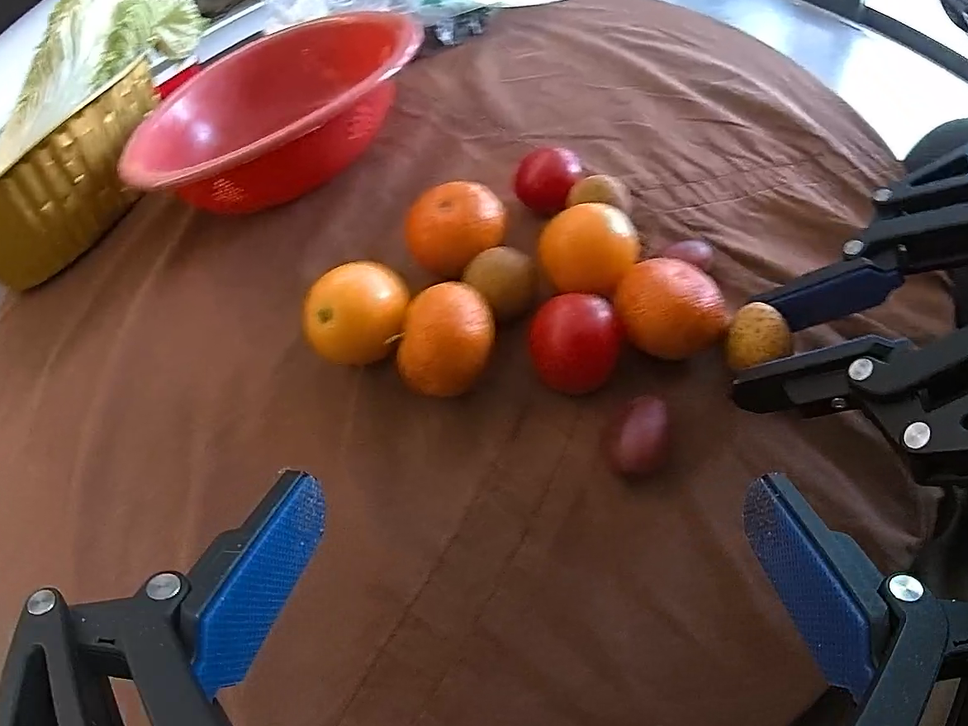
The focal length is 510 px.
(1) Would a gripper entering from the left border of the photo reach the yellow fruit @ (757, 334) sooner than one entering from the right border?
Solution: No.
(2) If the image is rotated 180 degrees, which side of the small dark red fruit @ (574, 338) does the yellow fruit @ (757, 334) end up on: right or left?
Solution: Left.
